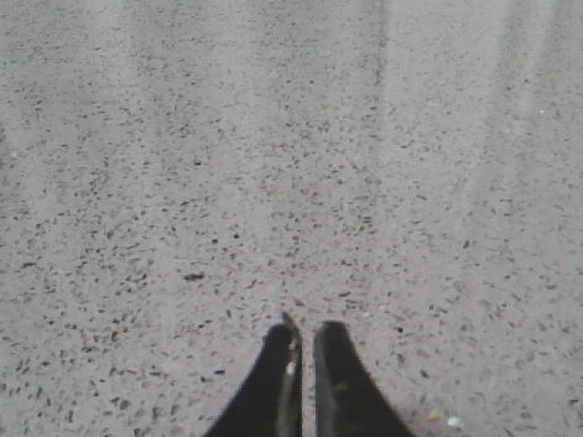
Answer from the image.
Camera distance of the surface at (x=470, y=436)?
roughly 14.7 cm
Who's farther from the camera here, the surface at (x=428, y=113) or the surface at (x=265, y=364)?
the surface at (x=428, y=113)
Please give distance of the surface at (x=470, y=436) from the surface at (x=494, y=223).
roughly 8.5 cm
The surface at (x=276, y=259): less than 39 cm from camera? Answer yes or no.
yes
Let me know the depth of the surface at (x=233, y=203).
roughly 22.4 cm
